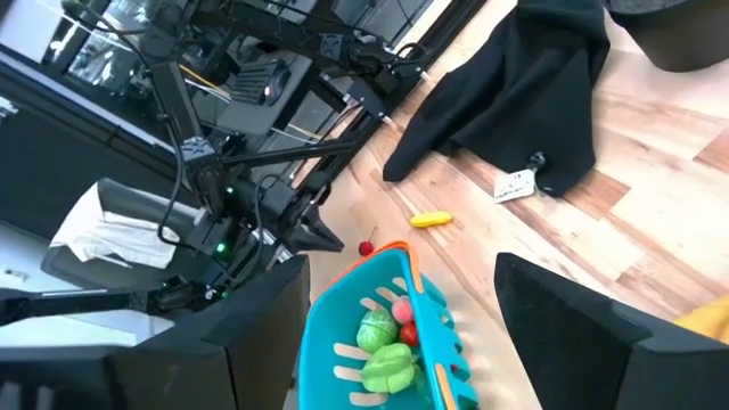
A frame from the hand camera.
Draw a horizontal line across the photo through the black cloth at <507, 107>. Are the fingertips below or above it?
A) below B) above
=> A
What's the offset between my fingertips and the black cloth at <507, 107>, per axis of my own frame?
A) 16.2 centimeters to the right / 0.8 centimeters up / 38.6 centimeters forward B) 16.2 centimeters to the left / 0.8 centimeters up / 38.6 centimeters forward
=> A
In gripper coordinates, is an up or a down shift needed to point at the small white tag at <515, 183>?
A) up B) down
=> B
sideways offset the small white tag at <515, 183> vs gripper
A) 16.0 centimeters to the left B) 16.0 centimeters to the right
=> B
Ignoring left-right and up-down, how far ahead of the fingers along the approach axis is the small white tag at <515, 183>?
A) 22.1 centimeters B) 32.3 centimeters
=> B
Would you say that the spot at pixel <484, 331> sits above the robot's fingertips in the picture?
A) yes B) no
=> B
